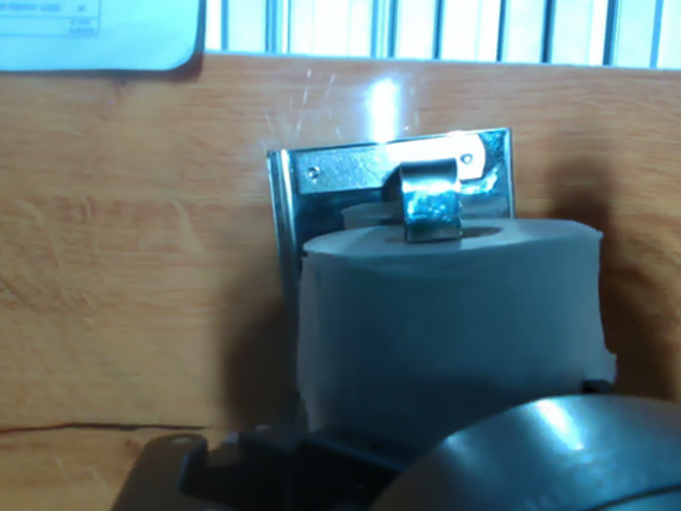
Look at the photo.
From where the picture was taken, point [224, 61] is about 10.8 in away.
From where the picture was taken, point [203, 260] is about 11.2 in away.
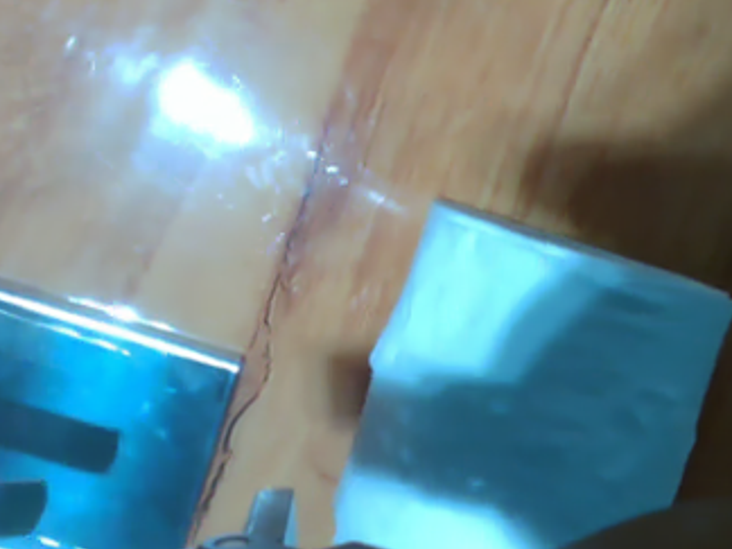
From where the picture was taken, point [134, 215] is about 14.2 in away.
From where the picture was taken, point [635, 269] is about 10.9 in away.
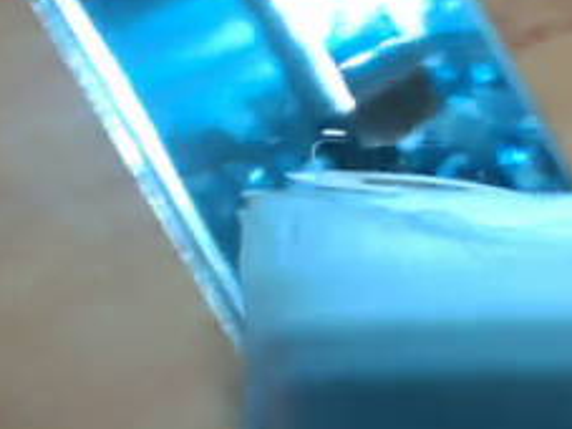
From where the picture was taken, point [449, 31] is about 11.9 in away.
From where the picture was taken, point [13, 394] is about 12.0 in away.
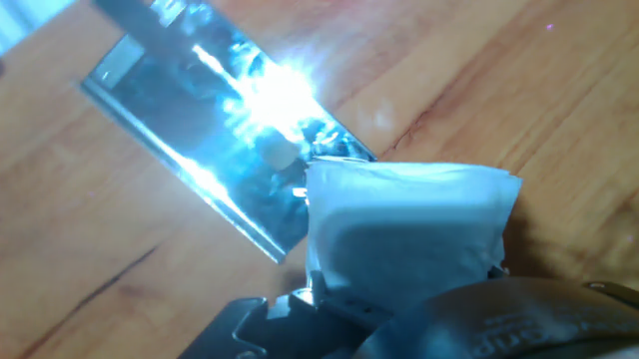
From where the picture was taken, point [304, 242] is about 12.5 in away.
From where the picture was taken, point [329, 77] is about 12.5 in away.
